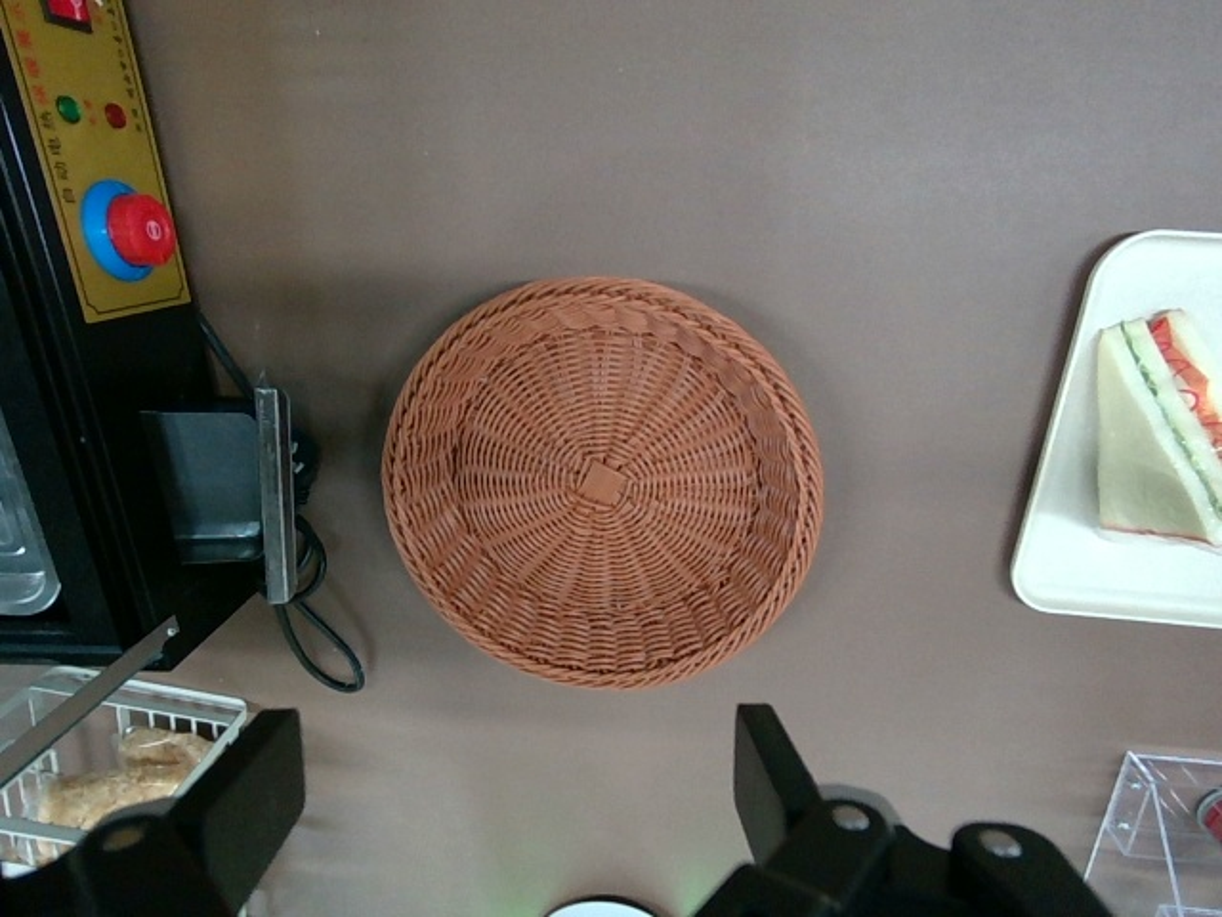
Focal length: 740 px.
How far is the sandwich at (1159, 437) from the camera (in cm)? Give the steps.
Physical size: about 13.9 cm
Edge pixels: (1159, 314), (1159, 533)
Size in the image = 533 - 314 = 219 px
Depth = focal length * physical size / size in the image = 740 * 13.9 / 219 = 47.0 cm
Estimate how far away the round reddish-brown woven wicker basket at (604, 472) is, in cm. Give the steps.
Physical size: about 28.8 cm
Edge pixels: (384, 483), (821, 483)
Size in the image = 821 - 384 = 437 px
Depth = focal length * physical size / size in the image = 740 * 28.8 / 437 = 48.8 cm
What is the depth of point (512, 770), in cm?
65.1
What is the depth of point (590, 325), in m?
0.486
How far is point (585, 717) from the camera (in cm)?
62.2
